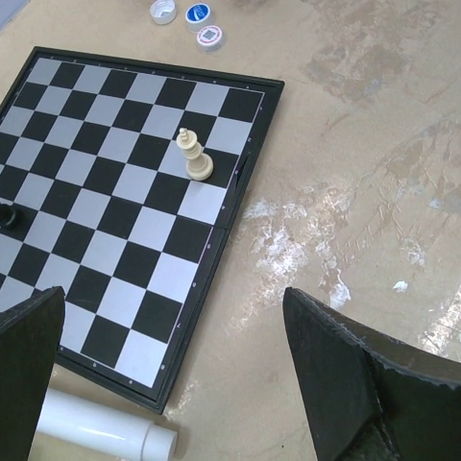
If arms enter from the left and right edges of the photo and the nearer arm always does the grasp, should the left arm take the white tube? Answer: Yes
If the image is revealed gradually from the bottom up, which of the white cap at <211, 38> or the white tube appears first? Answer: The white tube
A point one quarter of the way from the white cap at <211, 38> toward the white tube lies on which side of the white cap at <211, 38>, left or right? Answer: Left
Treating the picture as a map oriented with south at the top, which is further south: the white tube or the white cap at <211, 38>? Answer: The white cap
